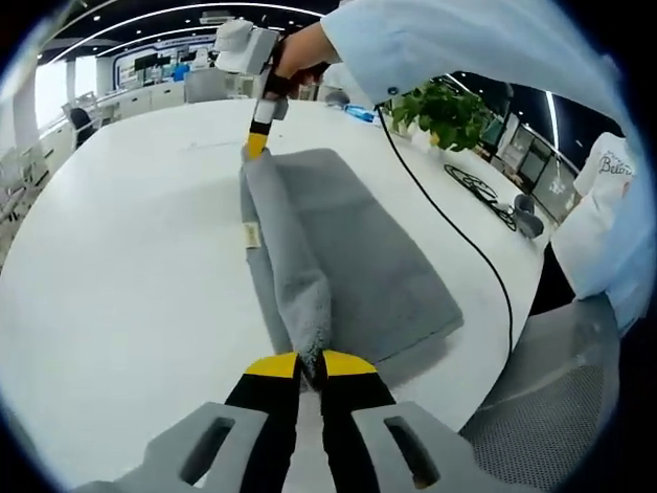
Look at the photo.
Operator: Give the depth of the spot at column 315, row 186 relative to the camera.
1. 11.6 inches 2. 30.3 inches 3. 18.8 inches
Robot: 1. 11.6 inches
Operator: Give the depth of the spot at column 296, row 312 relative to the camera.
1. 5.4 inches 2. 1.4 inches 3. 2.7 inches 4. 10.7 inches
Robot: 1. 5.4 inches
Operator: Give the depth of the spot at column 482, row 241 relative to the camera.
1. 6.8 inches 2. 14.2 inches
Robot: 2. 14.2 inches
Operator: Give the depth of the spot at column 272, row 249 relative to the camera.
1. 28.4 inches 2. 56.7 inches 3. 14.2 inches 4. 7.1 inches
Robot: 4. 7.1 inches
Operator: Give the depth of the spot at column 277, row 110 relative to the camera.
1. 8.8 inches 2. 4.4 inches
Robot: 1. 8.8 inches
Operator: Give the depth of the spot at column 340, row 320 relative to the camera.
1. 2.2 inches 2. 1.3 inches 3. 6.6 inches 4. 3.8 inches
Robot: 3. 6.6 inches
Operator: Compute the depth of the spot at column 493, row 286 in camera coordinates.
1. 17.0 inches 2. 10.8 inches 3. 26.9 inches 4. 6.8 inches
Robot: 2. 10.8 inches
